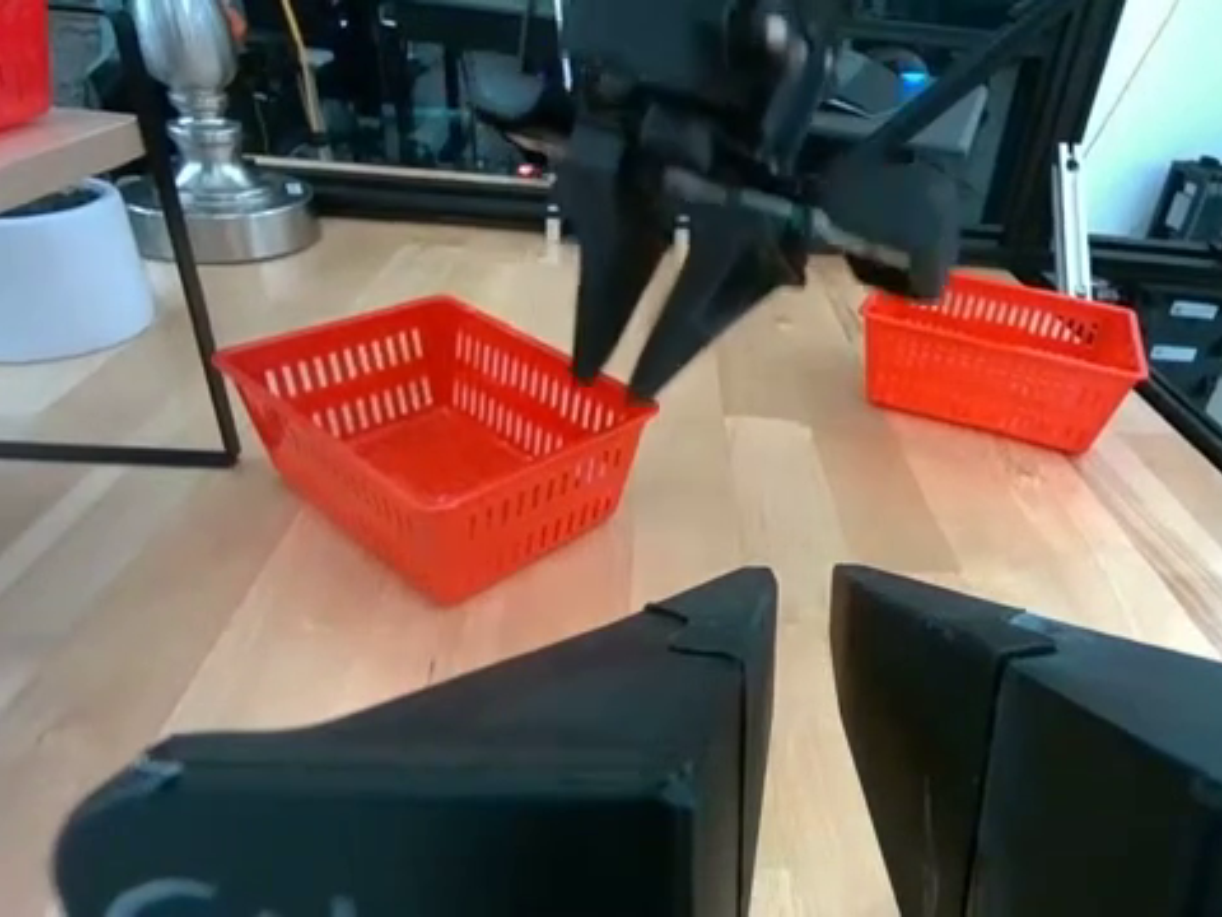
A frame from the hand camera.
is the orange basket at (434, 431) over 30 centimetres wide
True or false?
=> False
